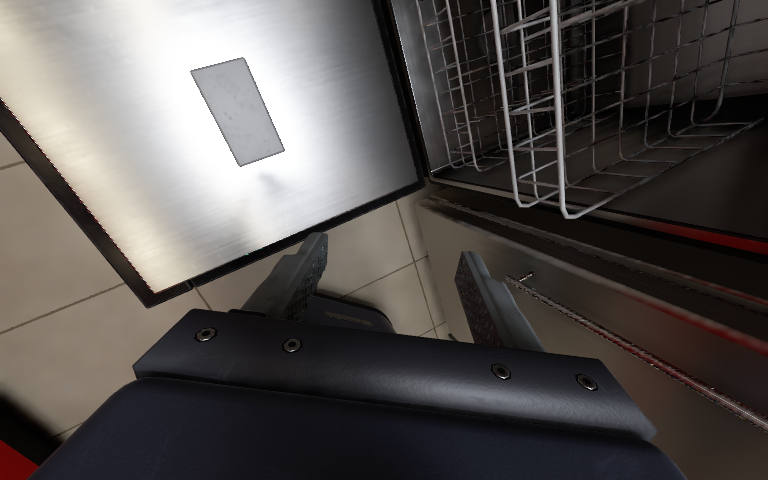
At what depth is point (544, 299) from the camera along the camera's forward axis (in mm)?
431

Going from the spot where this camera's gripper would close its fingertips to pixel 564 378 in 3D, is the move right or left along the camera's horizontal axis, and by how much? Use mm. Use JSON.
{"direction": "right", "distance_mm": 38}

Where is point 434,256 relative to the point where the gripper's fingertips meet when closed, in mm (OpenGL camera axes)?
(156, -43, -741)

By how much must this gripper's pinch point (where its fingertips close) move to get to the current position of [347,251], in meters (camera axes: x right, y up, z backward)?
(-0.121, -0.027, -0.738)

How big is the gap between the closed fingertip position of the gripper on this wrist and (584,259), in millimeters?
391

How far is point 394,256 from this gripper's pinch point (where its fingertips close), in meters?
0.806

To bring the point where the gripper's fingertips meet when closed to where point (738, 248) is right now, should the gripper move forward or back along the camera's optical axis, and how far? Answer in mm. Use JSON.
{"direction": "forward", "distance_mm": 108}

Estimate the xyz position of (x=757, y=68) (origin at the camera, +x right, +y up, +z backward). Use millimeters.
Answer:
(701, 322, -533)

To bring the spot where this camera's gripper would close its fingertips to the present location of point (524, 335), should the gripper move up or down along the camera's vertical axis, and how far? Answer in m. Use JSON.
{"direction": "down", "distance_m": 0.024}

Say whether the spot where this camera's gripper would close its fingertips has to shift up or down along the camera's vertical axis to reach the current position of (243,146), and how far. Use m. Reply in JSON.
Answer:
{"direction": "up", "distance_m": 0.197}

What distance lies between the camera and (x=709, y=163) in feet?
1.295

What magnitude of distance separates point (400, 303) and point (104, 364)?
85.7 centimetres

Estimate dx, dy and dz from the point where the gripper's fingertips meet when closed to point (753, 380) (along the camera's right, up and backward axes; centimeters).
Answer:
(34.4, -12.3, -10.5)

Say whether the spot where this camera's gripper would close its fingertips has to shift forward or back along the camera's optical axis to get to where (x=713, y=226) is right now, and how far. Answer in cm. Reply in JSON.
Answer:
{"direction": "forward", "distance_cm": 12.2}

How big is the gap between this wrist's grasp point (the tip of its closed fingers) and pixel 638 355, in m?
0.344

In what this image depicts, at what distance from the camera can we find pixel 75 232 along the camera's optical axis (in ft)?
2.141

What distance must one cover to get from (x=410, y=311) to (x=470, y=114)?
68.8 cm

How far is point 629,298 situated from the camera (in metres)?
0.350

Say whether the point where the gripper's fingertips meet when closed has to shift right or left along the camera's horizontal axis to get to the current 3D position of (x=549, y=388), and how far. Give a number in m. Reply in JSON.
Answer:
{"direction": "right", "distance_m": 0.033}

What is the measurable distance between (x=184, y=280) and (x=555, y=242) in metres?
0.743
